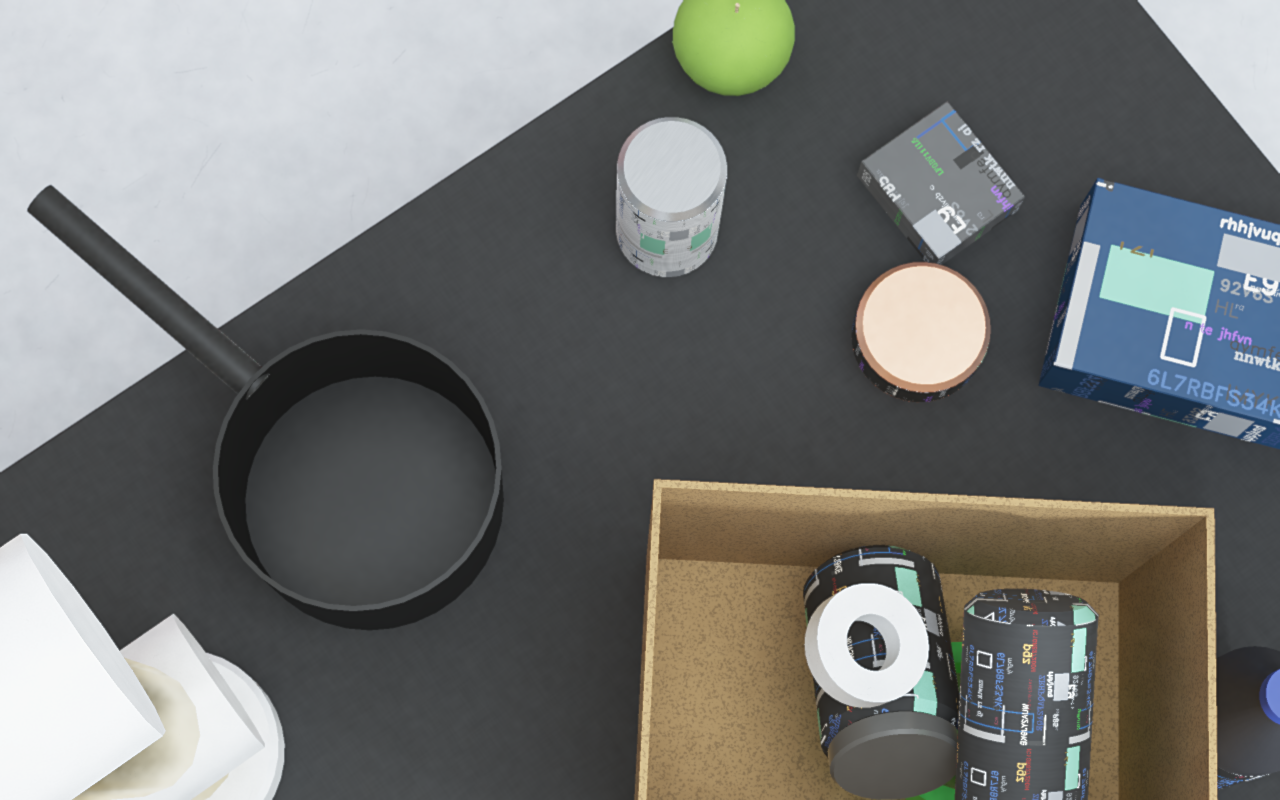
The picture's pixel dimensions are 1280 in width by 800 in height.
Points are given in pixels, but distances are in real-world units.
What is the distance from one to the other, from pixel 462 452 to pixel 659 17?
83.6 centimetres

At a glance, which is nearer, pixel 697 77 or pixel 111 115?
pixel 697 77

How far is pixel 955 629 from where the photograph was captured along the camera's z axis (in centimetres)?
143.2

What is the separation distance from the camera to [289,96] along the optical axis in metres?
2.15

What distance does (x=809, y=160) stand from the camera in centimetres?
150.8

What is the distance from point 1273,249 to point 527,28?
3.035ft

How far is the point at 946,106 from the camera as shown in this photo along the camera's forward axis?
148.8 centimetres

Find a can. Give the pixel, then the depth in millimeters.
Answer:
[669,196], 1372 millimeters

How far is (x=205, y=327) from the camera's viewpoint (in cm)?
137.0

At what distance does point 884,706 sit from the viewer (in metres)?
1.27

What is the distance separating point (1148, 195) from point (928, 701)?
37.8 centimetres

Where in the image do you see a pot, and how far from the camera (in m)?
[332,453], 1.452 m

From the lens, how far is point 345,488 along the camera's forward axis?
56.94 inches

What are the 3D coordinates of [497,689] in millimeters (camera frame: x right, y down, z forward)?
(-88, 179, 1421)

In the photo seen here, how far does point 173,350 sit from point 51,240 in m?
0.16

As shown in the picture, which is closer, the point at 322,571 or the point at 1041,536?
the point at 1041,536

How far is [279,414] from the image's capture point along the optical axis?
1.45 m

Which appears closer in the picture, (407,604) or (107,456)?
(407,604)

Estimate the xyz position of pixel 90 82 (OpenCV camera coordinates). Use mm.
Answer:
(-515, -297, 2154)
